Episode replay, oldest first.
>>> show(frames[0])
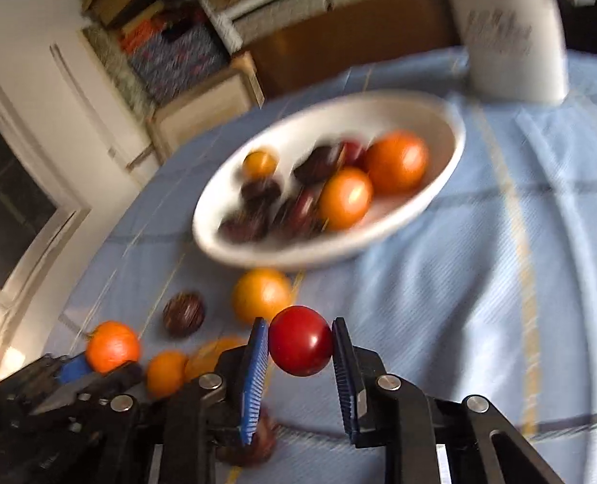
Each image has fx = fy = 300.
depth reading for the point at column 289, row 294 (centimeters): 18.9
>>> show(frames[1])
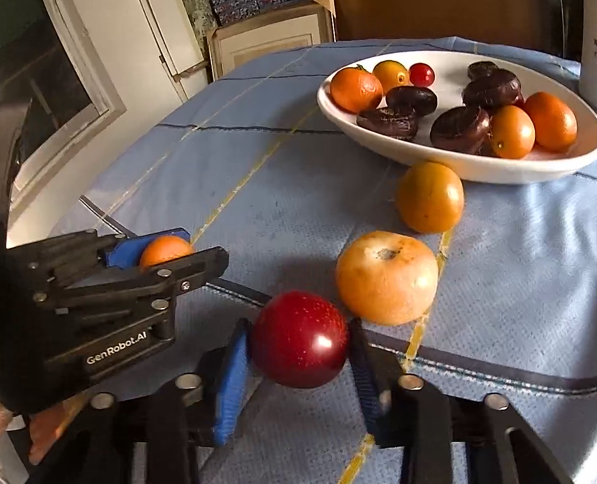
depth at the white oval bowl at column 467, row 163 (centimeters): 13.1
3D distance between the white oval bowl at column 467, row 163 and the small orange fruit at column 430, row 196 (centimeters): 3.1
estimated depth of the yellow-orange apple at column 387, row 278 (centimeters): 10.8
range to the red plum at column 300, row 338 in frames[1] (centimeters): 9.8
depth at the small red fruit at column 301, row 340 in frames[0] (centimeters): 10.7
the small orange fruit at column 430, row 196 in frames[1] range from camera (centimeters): 13.1
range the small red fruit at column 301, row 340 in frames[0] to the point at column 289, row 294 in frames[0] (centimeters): 8.2
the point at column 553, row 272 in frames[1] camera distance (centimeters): 11.1
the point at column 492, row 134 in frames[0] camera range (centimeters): 22.9
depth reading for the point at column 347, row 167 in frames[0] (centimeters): 21.1
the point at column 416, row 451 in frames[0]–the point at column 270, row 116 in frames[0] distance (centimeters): 55.3
